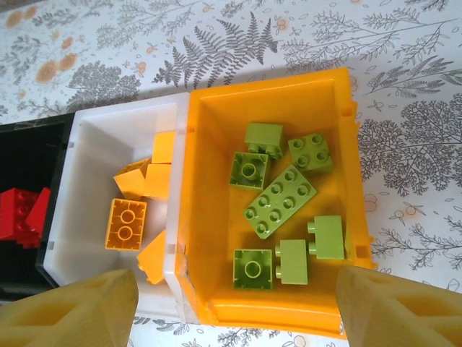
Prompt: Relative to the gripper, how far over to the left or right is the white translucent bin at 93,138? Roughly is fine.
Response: 13 centimeters to the left.

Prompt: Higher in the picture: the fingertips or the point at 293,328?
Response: The fingertips.

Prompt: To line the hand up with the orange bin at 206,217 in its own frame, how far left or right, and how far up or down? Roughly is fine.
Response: 2 centimeters to the left and 5 centimeters down.

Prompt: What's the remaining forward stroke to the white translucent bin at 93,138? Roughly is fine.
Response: 19 centimeters.

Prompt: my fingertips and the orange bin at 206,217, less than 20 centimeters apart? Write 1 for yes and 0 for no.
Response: 1

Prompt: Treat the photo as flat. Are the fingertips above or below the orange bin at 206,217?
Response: Below.

